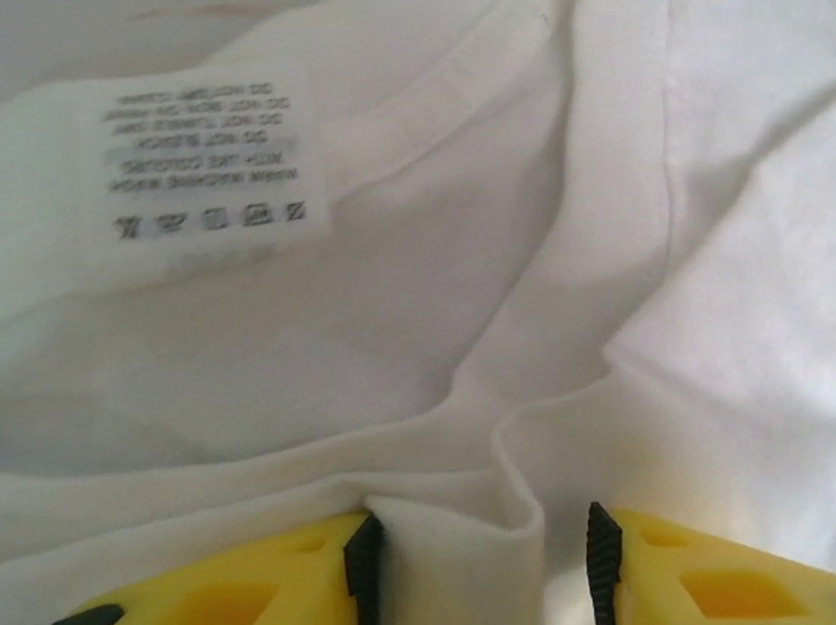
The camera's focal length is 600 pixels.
(1) Within the camera frame, is the white t-shirt seen at (631,264) situated up or down from the care label? Format: JSON
Solution: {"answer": "down"}
(2) The white t-shirt seen at (631,264) is where the care label has to end up. Which way does it move, left or right? Format: JSON
Solution: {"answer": "right"}
(3) is the care label less than 5.1 cm across
Format: JSON
Solution: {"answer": true}
